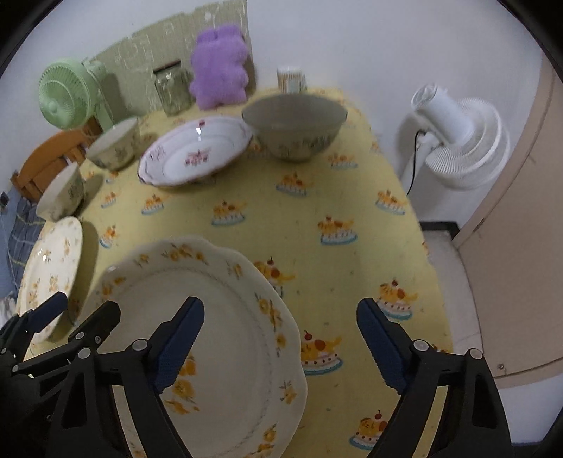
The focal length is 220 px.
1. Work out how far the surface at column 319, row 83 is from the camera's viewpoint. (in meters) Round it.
About 0.45 m.
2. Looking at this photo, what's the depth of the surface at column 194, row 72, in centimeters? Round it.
About 36 cm.
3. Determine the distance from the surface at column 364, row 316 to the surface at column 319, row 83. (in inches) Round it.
About 23 in.
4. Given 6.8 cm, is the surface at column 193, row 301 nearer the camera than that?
No.
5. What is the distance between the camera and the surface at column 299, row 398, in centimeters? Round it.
About 11 cm.
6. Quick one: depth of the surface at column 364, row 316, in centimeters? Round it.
About 10 cm.
